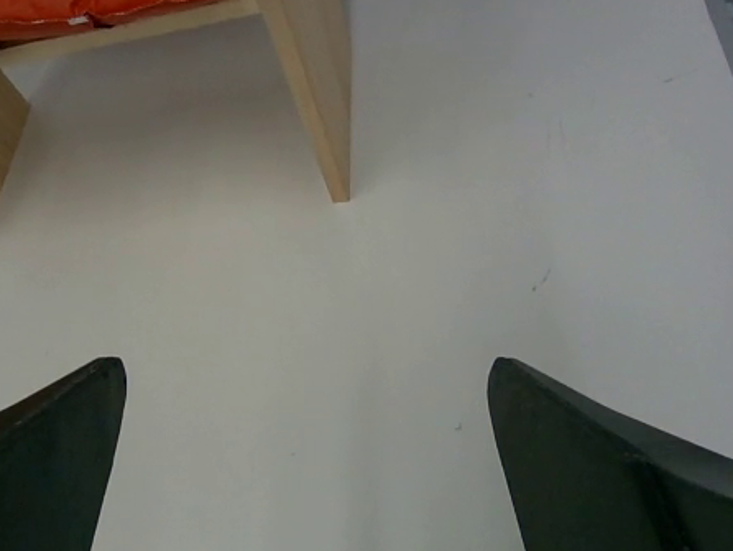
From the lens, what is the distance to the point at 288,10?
405 millimetres

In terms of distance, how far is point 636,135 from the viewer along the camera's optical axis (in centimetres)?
54.7

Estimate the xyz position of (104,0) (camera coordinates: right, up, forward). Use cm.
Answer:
(-15.1, 15.8, 35.9)

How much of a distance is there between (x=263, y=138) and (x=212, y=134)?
0.058m

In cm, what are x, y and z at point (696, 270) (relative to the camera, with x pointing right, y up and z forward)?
(23.4, 0.3, 47.9)

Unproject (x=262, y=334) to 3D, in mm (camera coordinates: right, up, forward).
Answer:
(-85, -48, 514)

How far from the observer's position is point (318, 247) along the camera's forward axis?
21.59 inches

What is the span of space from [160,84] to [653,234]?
0.517 metres

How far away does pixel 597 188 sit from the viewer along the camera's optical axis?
0.529 metres

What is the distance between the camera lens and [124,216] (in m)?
0.608

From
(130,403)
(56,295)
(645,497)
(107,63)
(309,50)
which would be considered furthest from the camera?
(107,63)

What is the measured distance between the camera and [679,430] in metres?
0.425

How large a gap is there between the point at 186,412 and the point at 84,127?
1.225 ft

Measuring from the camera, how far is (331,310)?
515 mm

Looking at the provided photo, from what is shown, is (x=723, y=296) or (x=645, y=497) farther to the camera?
(x=723, y=296)

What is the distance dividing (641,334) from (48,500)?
433 mm

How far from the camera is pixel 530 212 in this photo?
1.732 feet

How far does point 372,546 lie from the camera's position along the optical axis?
0.419m

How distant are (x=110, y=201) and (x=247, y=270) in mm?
182

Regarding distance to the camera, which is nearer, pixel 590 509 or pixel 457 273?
pixel 590 509

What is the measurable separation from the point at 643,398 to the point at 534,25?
0.375 meters

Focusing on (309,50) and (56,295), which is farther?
(56,295)

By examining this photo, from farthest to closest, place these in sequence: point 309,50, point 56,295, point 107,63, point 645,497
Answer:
point 107,63 → point 56,295 → point 309,50 → point 645,497
